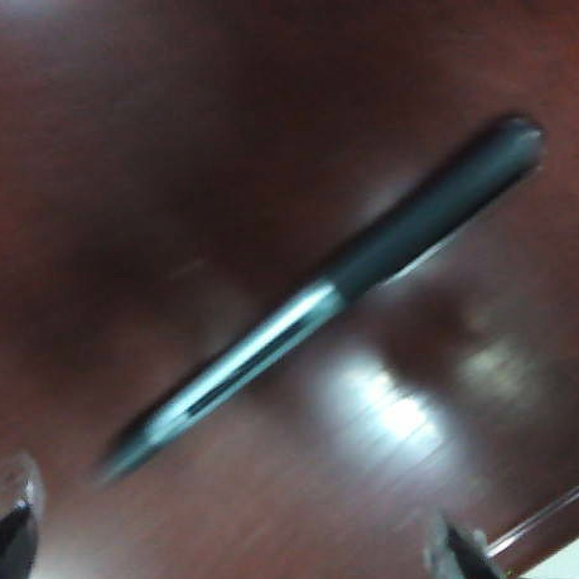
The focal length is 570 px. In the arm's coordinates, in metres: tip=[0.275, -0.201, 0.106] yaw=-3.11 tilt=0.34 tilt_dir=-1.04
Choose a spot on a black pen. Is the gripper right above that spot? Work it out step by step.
Black pen: pixel (338, 284)
Where the gripper would land: (293, 392)
Error right in the picture ≈ 0.011 m
Error up in the picture ≈ 0.033 m
Picture right, in the arm's axes = (cos(yaw), sin(yaw)) = (cos(-3.11), sin(-3.11)) = (-1.000, -0.032)
Picture up, in the arm's axes = (-sin(yaw), cos(yaw)) = (0.032, -1.000)
Move = error right × picture right + error up × picture up = 0.011 × (-1.000, -0.032) + 0.033 × (0.032, -1.000) = (-0.010, -0.033) m
New position = tip + move = (0.275, -0.201) + (-0.010, -0.033) = (0.265, -0.234) m
Length of the move = √((-0.010)² + (-0.033)²) = 0.034 m
Lined up (within 0.02 m)? 0.034 ≥ 0.02, so no
